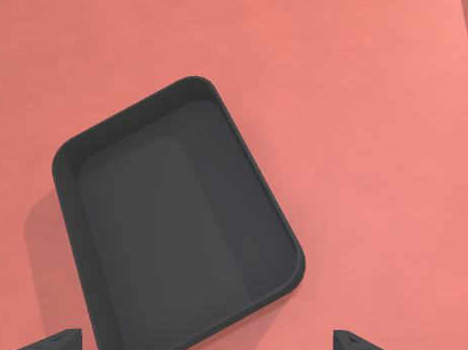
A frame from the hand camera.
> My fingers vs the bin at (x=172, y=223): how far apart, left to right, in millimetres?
left: 71 mm
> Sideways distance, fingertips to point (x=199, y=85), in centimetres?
left: 4.4 cm
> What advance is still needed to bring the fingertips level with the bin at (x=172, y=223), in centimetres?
35.9 cm
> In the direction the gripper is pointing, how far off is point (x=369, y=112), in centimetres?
37.9 cm
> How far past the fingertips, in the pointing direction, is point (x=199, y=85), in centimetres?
40.9 cm
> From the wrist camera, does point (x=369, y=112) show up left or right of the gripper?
right
